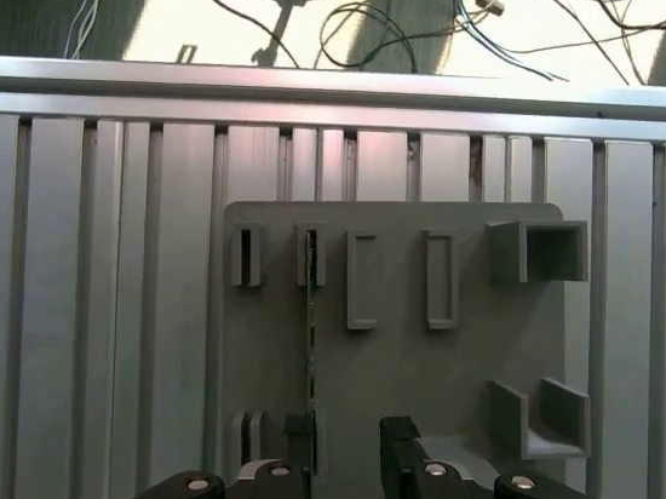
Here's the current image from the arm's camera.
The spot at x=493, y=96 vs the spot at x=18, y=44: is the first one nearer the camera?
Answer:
Yes.
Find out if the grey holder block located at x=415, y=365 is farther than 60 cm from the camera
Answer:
No.
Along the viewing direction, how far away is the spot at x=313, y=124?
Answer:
29.7 cm.
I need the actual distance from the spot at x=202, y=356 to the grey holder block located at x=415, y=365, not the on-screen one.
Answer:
12.8 cm.
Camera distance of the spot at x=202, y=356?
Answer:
28.7 cm.
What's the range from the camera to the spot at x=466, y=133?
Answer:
30.5 cm.
